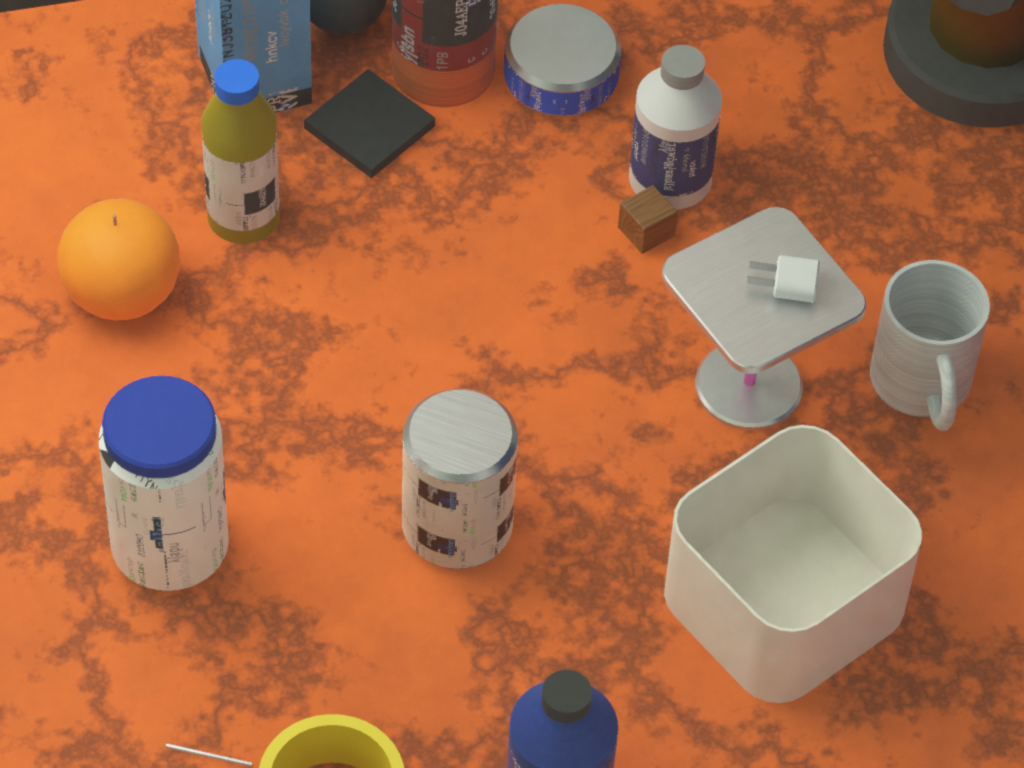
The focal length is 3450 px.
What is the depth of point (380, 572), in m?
2.277
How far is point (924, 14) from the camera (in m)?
2.532
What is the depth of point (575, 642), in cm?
225.1
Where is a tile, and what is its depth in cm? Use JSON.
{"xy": [369, 123], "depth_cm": 248.7}
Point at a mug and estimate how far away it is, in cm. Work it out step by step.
Position in the image: (929, 339)
Opposite edges: (909, 414), (946, 262)
Span in the image = √((946 − 909)² + (414 − 262)²) = 156 px
Actual span ≈ 10.8 cm
Distance = focal length × actual span ÷ span in the image = 3450 × 10.8 ÷ 156 = 238.8 cm
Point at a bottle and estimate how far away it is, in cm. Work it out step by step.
Position in the image: (676, 128)
Opposite edges: (634, 122), (717, 131)
Span in the image = √((717 − 634)² + (131 − 122)²) = 83 px
Actual span ≈ 5.8 cm
Distance = focal length × actual span ÷ span in the image = 3450 × 5.8 ÷ 83 = 241.1 cm
